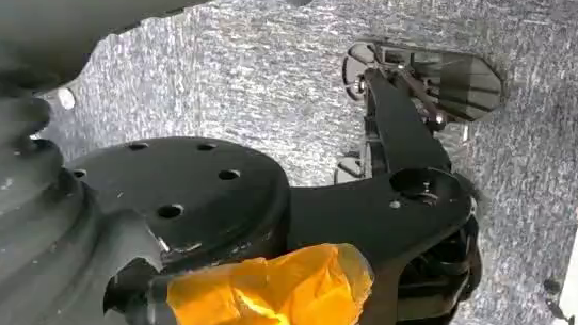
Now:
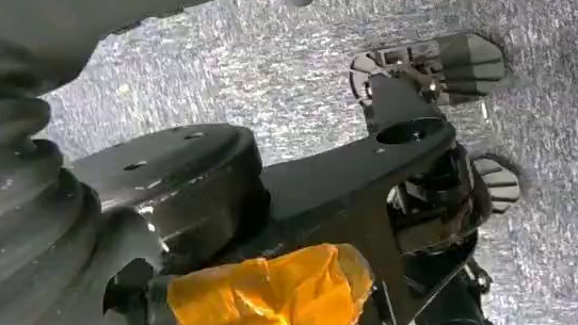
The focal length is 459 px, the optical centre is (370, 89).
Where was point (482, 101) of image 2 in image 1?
[466, 124]
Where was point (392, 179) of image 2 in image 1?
[411, 254]
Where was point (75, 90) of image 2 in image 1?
out of view
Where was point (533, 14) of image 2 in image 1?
[543, 59]
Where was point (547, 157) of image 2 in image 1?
[510, 193]
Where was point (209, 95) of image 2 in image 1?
[191, 32]
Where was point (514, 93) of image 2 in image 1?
[499, 126]
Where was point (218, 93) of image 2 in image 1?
[200, 32]
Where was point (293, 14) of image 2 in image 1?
out of view
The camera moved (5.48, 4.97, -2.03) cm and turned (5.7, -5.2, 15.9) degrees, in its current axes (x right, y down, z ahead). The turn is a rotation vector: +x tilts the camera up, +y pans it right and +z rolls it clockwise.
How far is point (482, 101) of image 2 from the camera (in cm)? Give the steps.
Same point in image 1: (466, 124)
Lens distortion: small
Corrected for the turn = (466, 124) rotated by (-5.7, 5.2, -15.9) degrees = (524, 137)
Shift in x = 524 − 482 = 42 px
Pixels from centre = 524 − 370 = 154 px
Depth = (focal length × move right − pixels from centre × move ahead) ÷ shift = (459 × 5.48 − 154 × (-2.03)) ÷ 42 = (2515.32 − (-312.62)) ÷ 42 = 2827.94 ÷ 42 = 67.3 cm
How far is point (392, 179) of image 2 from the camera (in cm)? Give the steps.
Same point in image 1: (411, 254)
Lens distortion: small
Corrected for the turn = (411, 254) rotated by (-5.7, 5.2, -15.9) degrees = (509, 286)
Shift in x = 509 − 392 = 117 px
Pixels from centre = 509 − 370 = 139 px
Depth = (focal length × move right − pixels from centre × move ahead) ÷ shift = (459 × 5.48 − 139 × (-2.03)) ÷ 117 = (2515.32 − (-282.17)) ÷ 117 = 2797.49 ÷ 117 = 23.9 cm
